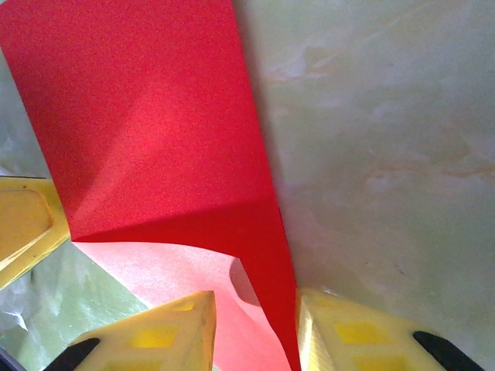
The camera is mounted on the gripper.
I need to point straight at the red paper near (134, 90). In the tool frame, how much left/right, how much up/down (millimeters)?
Move 46 mm left and 57 mm up.

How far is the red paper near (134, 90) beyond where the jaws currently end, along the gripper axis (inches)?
Looks like 2.0 in.

